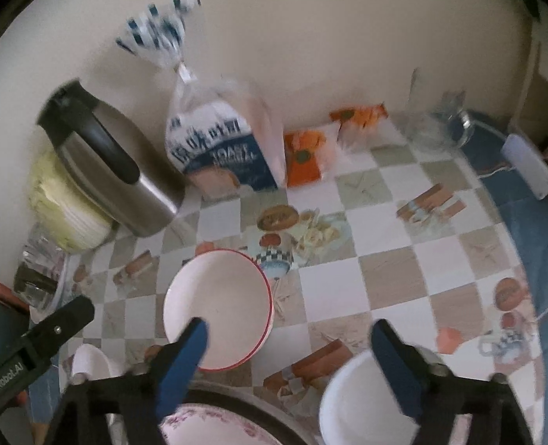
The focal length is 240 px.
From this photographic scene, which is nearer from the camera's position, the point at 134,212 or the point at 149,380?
the point at 149,380

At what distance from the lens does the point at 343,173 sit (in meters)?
0.32

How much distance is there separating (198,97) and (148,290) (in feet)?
0.87

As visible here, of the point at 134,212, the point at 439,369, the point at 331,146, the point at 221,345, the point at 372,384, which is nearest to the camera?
the point at 439,369

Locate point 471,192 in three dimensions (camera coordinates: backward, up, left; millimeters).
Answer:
(-251, 54, -273)

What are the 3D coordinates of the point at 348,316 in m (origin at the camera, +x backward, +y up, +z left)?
(-0.221, -0.094, -0.076)

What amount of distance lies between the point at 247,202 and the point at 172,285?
0.16m

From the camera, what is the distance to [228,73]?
0.959ft

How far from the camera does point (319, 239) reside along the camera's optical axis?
0.28 metres

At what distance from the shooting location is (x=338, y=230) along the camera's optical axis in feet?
0.90

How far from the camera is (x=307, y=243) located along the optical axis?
27.6cm

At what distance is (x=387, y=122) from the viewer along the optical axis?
31.1 centimetres

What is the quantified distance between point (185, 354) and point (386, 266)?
222 millimetres

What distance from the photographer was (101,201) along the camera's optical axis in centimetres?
29.0

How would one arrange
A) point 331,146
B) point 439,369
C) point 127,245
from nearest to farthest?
1. point 439,369
2. point 331,146
3. point 127,245

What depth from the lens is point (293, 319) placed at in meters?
0.23

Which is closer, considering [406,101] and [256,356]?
[256,356]

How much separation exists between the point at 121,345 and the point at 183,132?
304 millimetres

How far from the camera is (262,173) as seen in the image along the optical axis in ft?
0.99

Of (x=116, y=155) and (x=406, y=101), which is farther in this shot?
(x=406, y=101)

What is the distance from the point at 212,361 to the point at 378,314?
0.549 ft

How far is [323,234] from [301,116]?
0.21 meters

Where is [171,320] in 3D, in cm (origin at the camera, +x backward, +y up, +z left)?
(-20.8, -9.4, 10.4)
